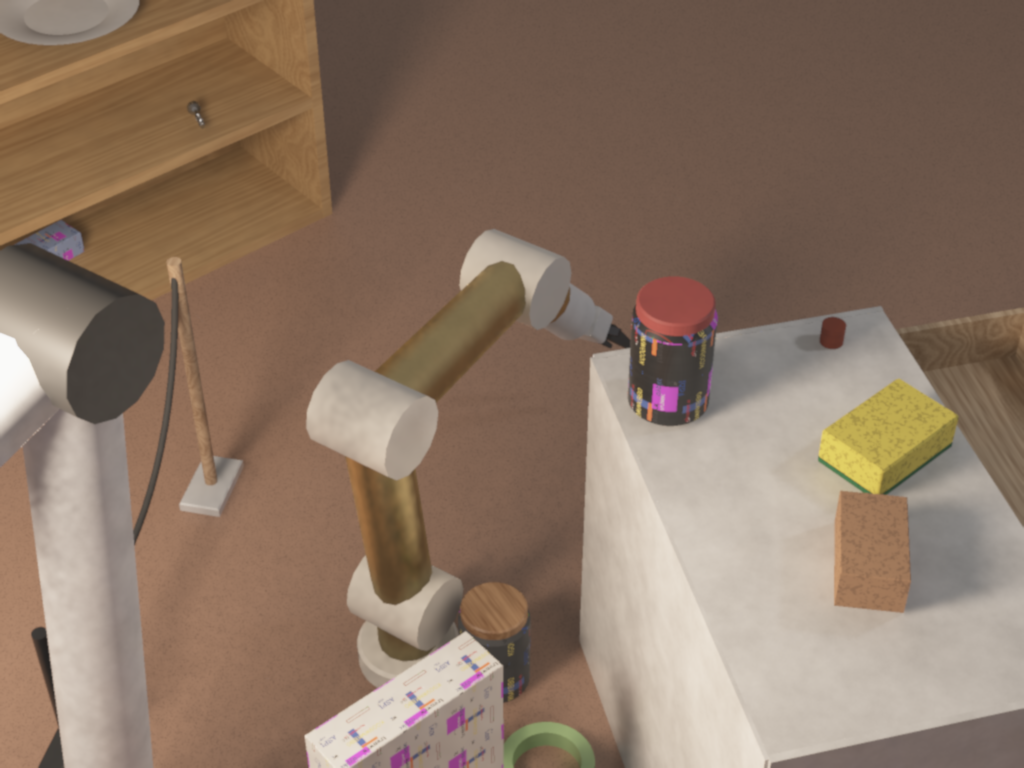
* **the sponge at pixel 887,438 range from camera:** 158 centimetres.
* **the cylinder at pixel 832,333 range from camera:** 172 centimetres.
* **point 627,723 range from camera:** 184 centimetres.
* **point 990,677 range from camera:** 142 centimetres.
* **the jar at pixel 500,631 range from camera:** 187 centimetres.
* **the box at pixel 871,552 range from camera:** 147 centimetres.
